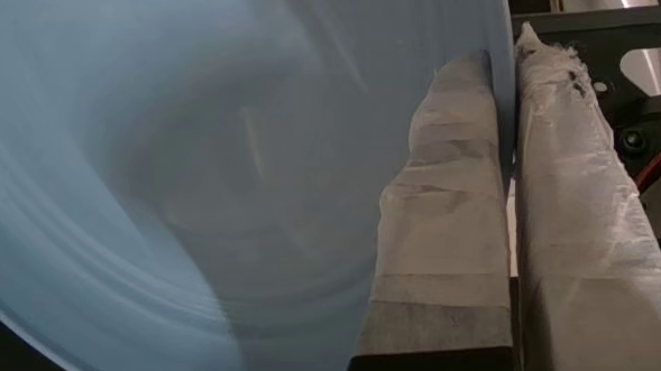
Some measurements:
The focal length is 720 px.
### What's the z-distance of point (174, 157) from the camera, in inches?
Approximately 8.7 inches.

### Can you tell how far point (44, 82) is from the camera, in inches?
8.7 inches, roughly.

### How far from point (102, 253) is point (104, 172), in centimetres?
Roughly 2.4 centimetres.

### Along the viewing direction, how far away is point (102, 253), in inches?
Depth: 9.0 inches.

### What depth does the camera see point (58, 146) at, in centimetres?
Approximately 22.6 centimetres.

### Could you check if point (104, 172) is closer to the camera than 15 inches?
yep

